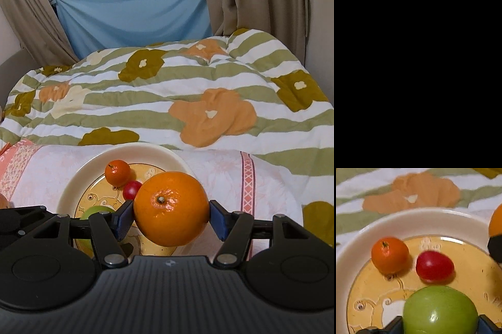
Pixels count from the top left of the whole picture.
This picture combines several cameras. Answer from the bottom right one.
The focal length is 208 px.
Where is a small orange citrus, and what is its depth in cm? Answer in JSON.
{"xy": [390, 255], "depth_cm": 19.6}
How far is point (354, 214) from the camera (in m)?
0.529
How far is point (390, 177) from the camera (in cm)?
62.1
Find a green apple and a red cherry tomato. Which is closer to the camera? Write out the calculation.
Green apple: pixel (440, 321), depth ≈ 12.7 cm
Red cherry tomato: pixel (435, 266), depth ≈ 19.2 cm
Comparison: 12.7 < 19.2
Closer: green apple
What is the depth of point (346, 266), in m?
0.198
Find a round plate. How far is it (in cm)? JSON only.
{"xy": [347, 258], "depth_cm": 19.9}
